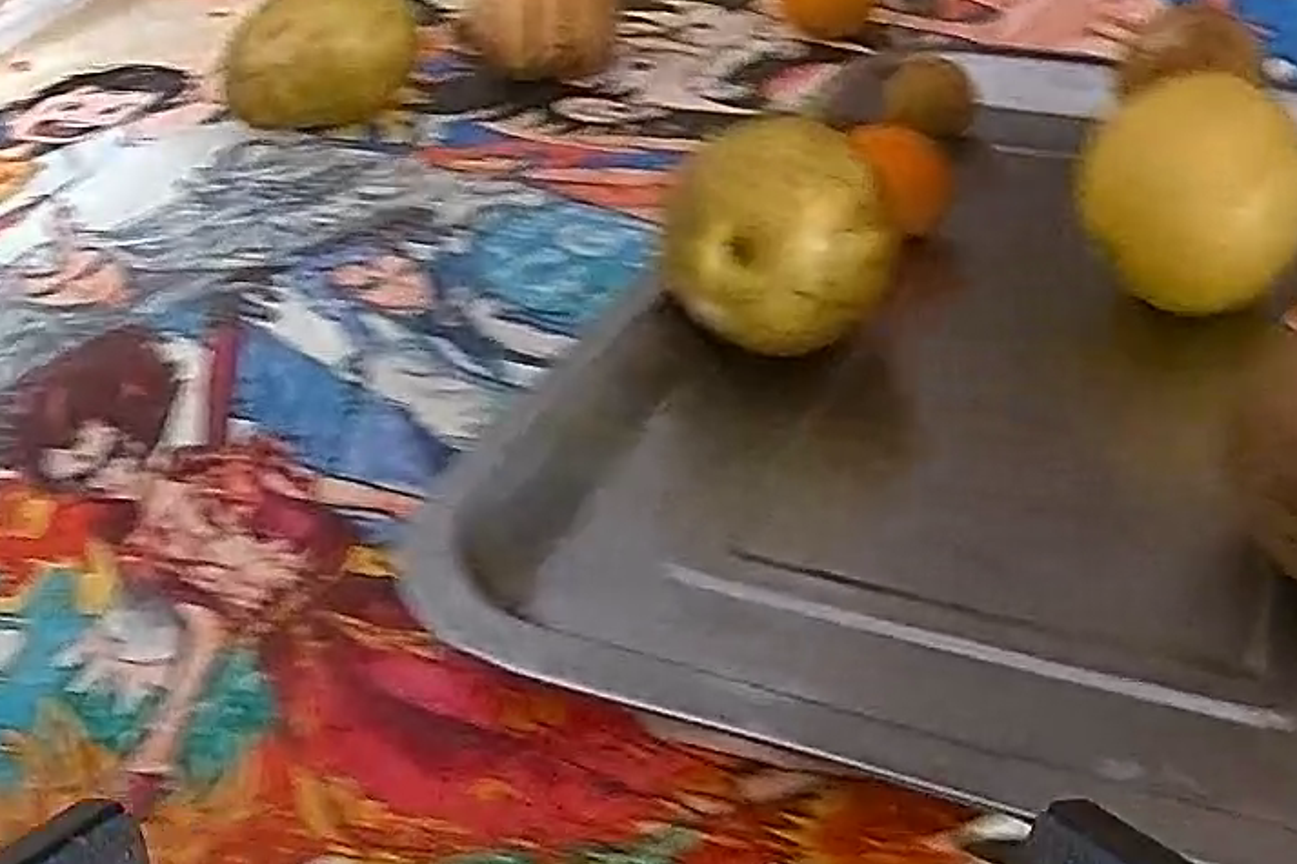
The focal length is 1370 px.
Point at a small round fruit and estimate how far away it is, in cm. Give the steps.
Location: (775, 228)
Endpoints: (694, 155), (860, 320)
Size in pixels = sqrt((860 - 694)^2 + (320 - 155)^2) = 234 px
Physical size ≈ 5.1 cm
Depth = focal length * physical size / size in pixels = 1370 * 5.1 / 234 = 29.9 cm
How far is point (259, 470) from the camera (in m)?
0.296
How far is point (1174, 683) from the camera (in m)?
0.217
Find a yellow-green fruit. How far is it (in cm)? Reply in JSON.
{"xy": [331, 48], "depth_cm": 42.8}
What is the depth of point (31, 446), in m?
0.295
